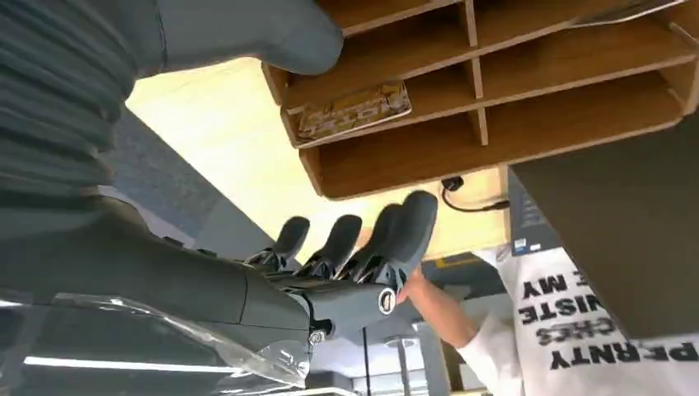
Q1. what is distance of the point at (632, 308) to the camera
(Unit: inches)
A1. 8 inches

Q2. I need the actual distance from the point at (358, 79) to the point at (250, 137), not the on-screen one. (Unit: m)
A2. 0.21 metres

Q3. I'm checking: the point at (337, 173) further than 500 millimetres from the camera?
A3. no

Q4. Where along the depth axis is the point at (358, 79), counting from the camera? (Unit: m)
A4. 0.19 metres

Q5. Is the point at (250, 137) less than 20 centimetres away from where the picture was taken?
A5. no

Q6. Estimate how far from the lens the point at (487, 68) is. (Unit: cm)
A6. 21 centimetres

